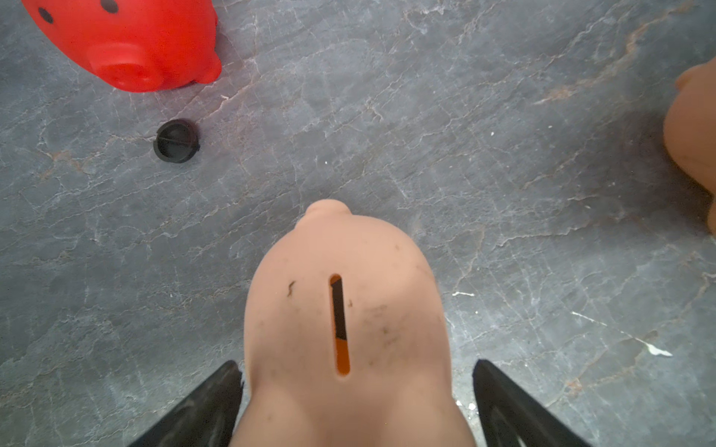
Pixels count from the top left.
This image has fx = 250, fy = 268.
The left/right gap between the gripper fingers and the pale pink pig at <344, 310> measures four millimetres to the left.
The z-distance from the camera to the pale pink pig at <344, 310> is eighty-nine millimetres.
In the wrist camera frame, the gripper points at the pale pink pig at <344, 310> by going up.
